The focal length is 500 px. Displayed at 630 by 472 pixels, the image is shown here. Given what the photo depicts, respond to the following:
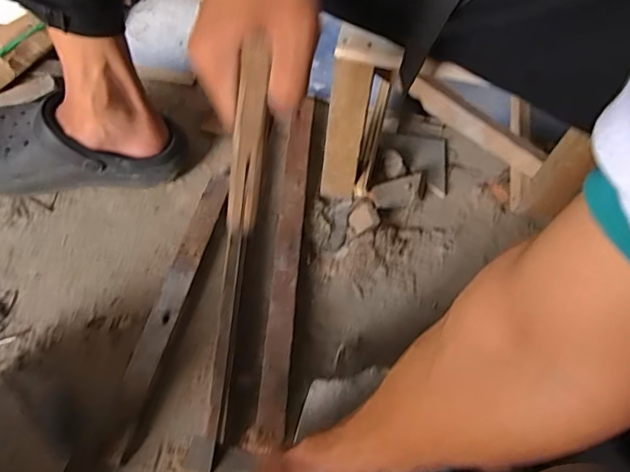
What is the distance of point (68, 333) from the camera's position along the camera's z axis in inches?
21.41

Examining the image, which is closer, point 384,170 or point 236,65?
point 236,65

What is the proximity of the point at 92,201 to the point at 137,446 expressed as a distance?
29.9 centimetres

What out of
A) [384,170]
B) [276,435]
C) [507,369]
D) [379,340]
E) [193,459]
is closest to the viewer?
[507,369]

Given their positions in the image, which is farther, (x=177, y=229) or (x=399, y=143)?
(x=399, y=143)

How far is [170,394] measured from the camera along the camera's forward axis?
531 millimetres

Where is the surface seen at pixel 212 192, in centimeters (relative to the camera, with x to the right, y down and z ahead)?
(-12.7, -5.3, 60.5)

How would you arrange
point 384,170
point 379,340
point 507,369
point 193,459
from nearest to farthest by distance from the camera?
point 507,369
point 193,459
point 379,340
point 384,170

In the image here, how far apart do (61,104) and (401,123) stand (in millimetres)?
430

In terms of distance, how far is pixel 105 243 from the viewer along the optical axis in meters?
0.592

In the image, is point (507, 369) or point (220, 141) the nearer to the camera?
point (507, 369)

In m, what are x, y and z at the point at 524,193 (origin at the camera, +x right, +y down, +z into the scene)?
(0.252, -0.052, 0.613)

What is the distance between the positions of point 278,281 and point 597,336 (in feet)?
1.368

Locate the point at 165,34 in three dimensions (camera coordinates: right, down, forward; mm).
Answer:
(-223, -301, 731)

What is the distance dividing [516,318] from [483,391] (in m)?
0.040

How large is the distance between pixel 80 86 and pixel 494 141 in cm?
46.2

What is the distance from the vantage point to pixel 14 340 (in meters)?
0.533

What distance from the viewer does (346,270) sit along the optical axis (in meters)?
0.598

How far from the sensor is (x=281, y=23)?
26.3cm

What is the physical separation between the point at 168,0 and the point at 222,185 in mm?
350

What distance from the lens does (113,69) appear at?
508 mm

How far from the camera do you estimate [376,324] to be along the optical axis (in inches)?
22.97

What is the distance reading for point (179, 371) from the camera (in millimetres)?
541
